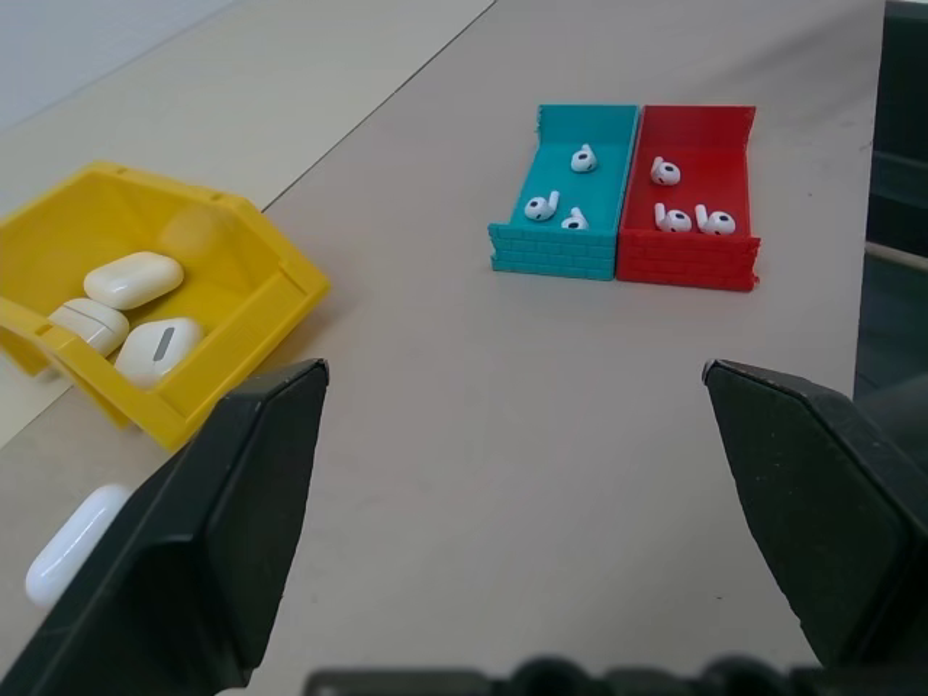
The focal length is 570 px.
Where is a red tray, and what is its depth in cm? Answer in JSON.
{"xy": [703, 138], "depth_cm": 38.2}
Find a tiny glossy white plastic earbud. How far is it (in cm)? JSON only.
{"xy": [722, 221], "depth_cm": 31.7}
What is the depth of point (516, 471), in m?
0.244
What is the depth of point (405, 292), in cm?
32.8
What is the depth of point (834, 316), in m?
0.278
